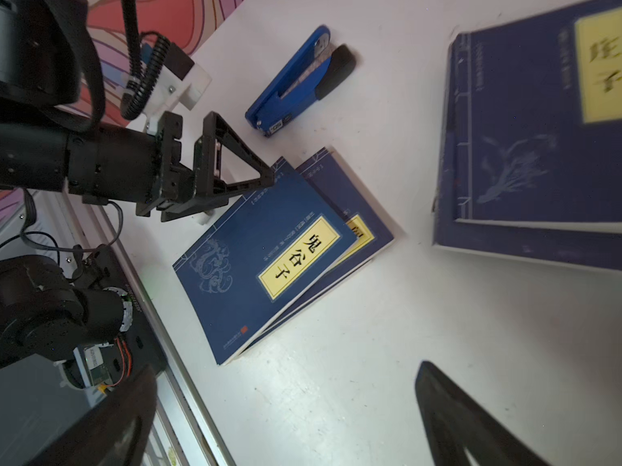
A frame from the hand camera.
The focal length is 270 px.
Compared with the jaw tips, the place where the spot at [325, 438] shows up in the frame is lower.
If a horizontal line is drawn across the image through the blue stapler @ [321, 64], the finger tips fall below it.
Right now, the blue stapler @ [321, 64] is 35.3cm from the gripper tips.
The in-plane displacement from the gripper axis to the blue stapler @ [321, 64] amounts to 4.0cm right and 10.2cm up.
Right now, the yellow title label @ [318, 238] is 20.1cm from the gripper tips.
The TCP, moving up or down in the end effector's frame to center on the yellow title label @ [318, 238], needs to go 5.5cm down.
